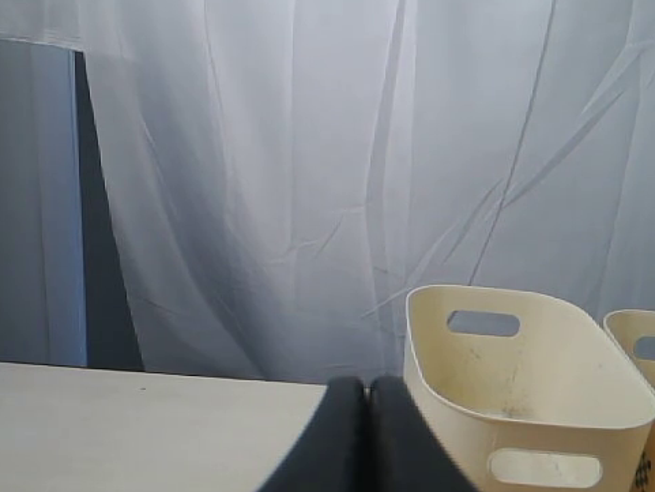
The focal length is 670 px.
Prompt: How far back from the lens is the surface at x=603, y=361 (m)?
Response: Estimated at 0.570 metres.

Prompt: Estimate the distance between the camera and the surface at x=140, y=428. Answer in m.
Response: 0.654 metres or so.

Prompt: Is the surface at x=132, y=55 out past 2 metres from the camera?
Response: no

Prompt: The surface at x=68, y=458 and the surface at x=27, y=98: how much farther off is the second one (m)?
Response: The surface at x=27, y=98 is 0.358 metres farther back.

Prompt: How far from the camera would you say the surface at x=309, y=112 is (m)?
Response: The camera is 0.805 metres from the surface at x=309, y=112.

Prompt: how about the surface at x=327, y=101, is it farther than 2 metres from the camera
Response: no

Prompt: What's the distance between the surface at x=309, y=112 and the surface at x=603, y=361 (m)?
Response: Just about 0.436 metres.

